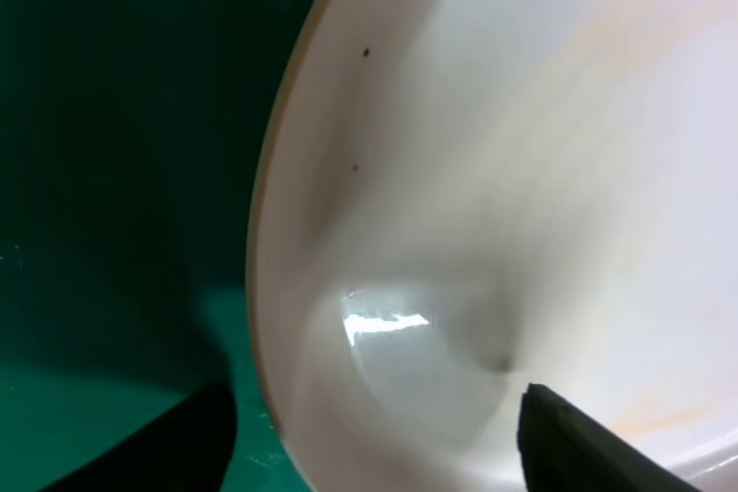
Getting the TCP in line with the plate @ x=555, y=178 takes 4cm right and 5cm up.
The sideways and vertical offset from the gripper's axis to the tray @ x=513, y=205 is 3cm right and 4cm up.
From the viewpoint of this photo, the tray @ x=513, y=205 is 9cm away.
